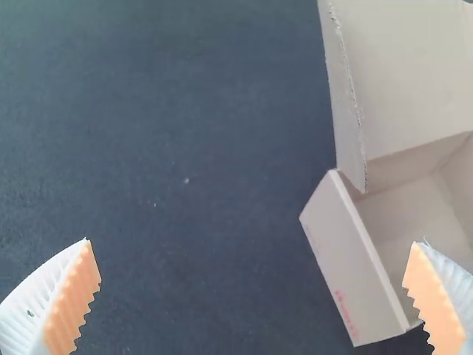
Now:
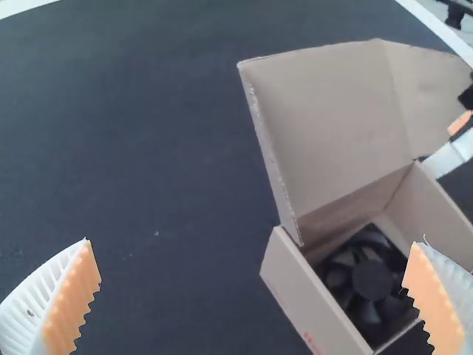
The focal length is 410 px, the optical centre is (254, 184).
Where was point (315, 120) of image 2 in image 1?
[389, 65]
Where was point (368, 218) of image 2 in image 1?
[424, 175]
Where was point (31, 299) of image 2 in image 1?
on the gripper
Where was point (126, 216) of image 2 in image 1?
[151, 153]
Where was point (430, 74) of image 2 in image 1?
out of view
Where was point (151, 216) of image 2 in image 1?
[181, 155]
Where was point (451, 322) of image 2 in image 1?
on the gripper
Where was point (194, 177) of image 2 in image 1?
[233, 112]
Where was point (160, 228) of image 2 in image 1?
[191, 169]
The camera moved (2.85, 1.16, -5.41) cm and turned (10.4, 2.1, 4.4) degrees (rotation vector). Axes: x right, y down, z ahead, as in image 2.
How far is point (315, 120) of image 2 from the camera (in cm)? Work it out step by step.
Same point in image 1: (389, 65)
Lens distortion: too large to triangulate
Depth by eye ≈ 31.9 cm
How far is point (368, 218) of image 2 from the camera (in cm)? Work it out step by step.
Same point in image 1: (424, 175)
Lens distortion: too large to triangulate
Depth by eye ≈ 43.0 cm
